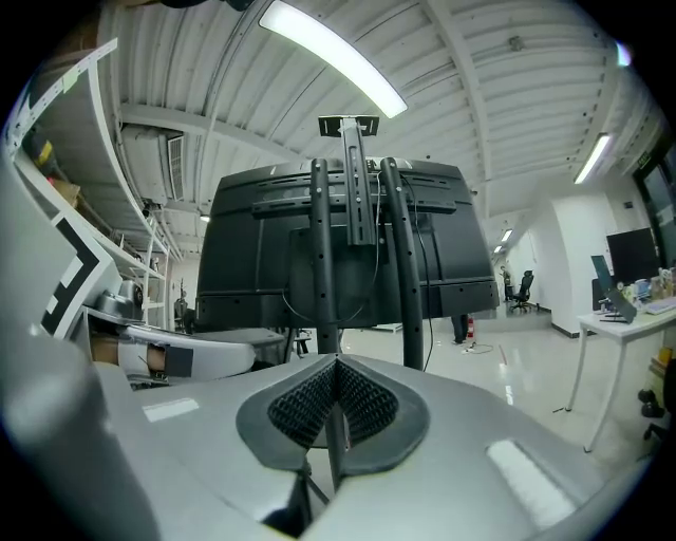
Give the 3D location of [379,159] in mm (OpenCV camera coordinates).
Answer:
(180, -502, 597)

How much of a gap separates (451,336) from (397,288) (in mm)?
3609

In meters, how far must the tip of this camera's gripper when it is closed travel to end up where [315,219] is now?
0.335

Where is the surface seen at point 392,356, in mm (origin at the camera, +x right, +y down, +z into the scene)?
(927, 1418, 2487)

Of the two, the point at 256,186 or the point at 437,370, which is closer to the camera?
the point at 256,186

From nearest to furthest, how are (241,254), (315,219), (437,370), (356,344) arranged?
(315,219)
(241,254)
(437,370)
(356,344)

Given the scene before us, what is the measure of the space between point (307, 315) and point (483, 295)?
0.583 metres

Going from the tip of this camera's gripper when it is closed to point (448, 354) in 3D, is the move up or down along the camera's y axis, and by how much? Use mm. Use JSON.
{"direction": "down", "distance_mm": 1235}

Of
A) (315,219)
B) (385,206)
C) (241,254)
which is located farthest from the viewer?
(241,254)

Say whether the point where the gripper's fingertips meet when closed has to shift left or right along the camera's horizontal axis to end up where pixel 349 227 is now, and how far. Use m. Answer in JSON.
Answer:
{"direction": "right", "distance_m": 0.036}

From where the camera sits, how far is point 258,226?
0.516 meters

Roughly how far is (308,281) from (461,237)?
55.9cm

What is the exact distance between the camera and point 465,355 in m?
1.905

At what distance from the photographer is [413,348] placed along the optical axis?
330 millimetres

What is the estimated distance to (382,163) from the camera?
0.415 m

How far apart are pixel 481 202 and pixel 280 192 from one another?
3904 mm

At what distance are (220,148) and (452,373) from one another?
3970 mm

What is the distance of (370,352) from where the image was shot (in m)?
2.799

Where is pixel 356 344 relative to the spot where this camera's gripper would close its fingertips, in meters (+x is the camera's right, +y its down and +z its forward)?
(0.398, 1.480, 3.162)

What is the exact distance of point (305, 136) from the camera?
148.0cm

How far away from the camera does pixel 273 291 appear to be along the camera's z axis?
0.465 metres

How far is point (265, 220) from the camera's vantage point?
1.701ft

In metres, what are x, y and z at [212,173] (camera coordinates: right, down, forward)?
(-1.806, -1.444, 1.721)

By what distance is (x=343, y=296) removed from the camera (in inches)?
16.99

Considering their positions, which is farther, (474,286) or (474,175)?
(474,175)

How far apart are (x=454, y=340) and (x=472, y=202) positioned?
3.168m

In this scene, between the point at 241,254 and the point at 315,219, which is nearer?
the point at 315,219
